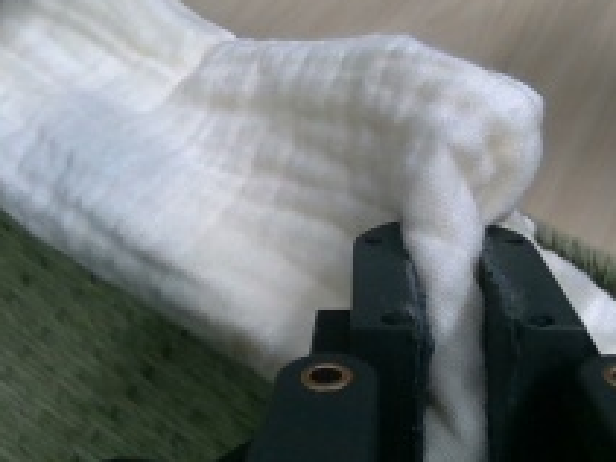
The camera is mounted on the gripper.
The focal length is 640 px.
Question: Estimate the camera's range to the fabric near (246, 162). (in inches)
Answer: ~5.6 inches

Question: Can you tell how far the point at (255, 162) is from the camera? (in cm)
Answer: ~14.0 centimetres

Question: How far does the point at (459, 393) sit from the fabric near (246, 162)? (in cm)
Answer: ~7.3 centimetres

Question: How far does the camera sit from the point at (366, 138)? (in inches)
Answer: ~4.8 inches

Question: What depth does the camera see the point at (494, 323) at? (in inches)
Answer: ~3.4 inches

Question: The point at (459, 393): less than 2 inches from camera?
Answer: No

